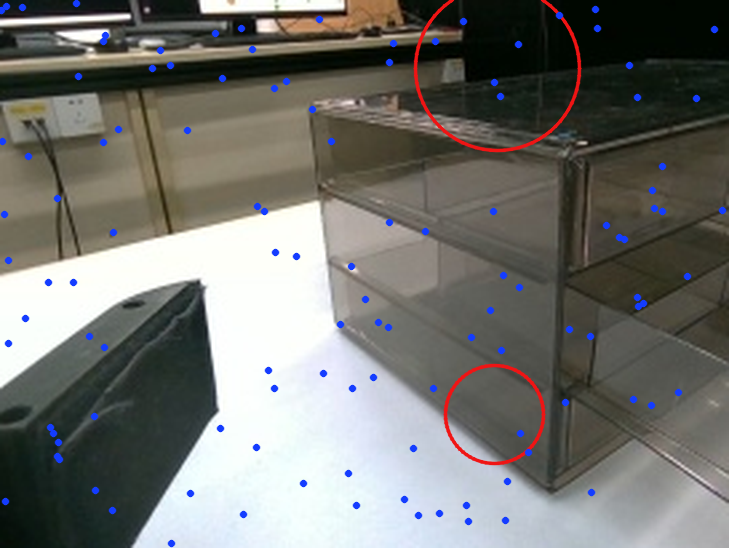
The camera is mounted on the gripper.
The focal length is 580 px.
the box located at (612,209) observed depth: 14.9 centimetres
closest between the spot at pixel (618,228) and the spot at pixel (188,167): the spot at pixel (618,228)
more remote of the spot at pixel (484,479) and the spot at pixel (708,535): the spot at pixel (484,479)
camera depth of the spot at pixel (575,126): 15.4 centimetres
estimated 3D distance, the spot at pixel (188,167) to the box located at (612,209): 113.6 centimetres
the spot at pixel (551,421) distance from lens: 16.5 centimetres
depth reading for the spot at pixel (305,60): 122.6 centimetres
